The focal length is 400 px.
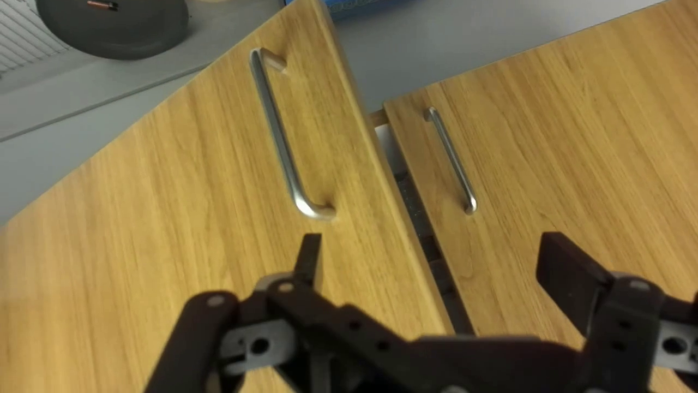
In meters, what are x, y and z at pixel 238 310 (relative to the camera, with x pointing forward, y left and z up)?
(0.109, 0.031, -0.031)

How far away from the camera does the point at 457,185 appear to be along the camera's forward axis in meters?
0.382

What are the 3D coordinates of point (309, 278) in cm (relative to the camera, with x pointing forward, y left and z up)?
(12.5, 1.3, -2.5)

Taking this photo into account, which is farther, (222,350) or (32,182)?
(32,182)

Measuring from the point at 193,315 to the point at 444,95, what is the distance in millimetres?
358

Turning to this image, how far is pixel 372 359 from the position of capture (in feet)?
0.267

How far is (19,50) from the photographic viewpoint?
75.4 centimetres

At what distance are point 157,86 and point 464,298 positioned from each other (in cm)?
76.7

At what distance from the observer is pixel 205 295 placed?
10.9cm

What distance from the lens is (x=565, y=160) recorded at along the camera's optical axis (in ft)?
1.226

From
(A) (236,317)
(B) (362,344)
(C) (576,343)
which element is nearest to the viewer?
(B) (362,344)

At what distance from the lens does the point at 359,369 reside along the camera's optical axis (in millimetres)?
82

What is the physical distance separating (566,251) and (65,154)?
3.111 ft

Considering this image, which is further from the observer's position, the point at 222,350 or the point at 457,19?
the point at 457,19

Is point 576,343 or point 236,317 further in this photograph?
point 576,343

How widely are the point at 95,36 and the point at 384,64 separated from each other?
1.803ft

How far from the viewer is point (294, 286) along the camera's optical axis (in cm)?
11.6

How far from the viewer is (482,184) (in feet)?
1.241

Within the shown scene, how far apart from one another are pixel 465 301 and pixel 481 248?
1.96 inches

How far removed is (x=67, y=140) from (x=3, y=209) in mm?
182

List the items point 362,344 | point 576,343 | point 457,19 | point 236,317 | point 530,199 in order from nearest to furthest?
point 362,344 < point 236,317 < point 576,343 < point 530,199 < point 457,19

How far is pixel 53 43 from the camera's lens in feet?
2.512

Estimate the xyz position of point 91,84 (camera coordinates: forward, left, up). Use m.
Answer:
(0.842, 0.546, 0.237)
